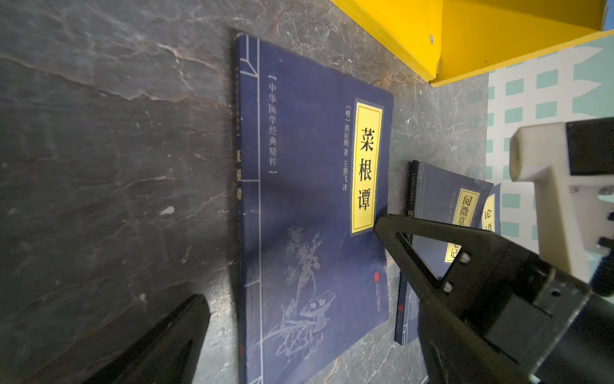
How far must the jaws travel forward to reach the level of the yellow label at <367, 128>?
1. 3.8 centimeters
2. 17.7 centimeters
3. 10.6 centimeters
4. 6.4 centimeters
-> 3
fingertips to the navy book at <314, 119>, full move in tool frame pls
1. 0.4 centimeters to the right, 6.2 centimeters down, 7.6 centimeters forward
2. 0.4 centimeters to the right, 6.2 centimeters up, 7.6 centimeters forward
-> 2
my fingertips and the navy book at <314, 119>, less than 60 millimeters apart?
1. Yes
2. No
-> 2
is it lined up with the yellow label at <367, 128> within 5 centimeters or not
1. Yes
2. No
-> 2
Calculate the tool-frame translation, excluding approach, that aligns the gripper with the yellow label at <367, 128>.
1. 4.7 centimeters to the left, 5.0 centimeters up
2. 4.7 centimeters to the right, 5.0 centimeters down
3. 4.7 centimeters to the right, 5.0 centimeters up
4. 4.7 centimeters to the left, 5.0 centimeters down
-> 3
